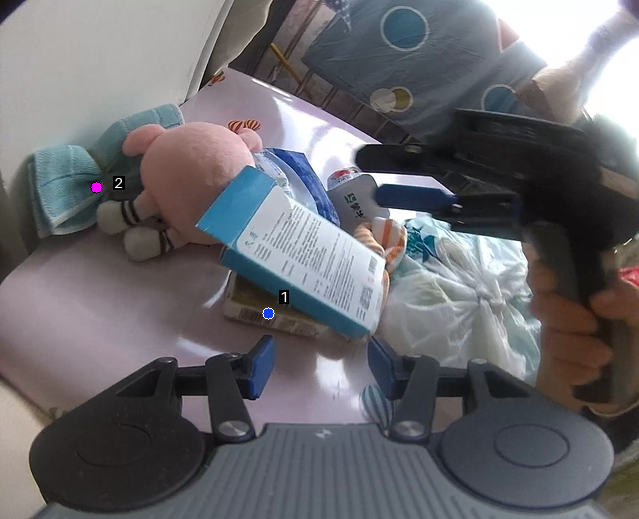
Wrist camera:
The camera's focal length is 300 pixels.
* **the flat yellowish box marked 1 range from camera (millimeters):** 194
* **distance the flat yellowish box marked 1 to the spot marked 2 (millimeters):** 154
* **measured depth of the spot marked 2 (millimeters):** 160
